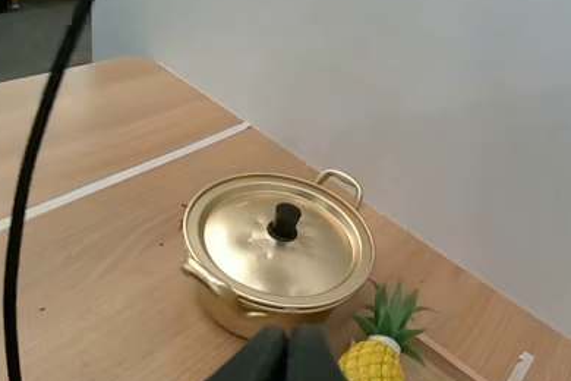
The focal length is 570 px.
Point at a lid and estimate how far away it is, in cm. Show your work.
Location: (275, 236)
Edge pixels: (187, 247), (370, 237)
Span in pixels = √((370 − 187)² + (247 − 237)²) = 183 px
Actual span ≈ 16.6 cm
Depth = focal length × actual span / span in pixels = 570 × 16.6 / 183 = 51.7 cm
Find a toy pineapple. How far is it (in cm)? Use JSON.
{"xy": [371, 365], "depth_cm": 42.5}
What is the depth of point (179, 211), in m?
0.60
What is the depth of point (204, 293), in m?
0.48
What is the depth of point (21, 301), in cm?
45.8
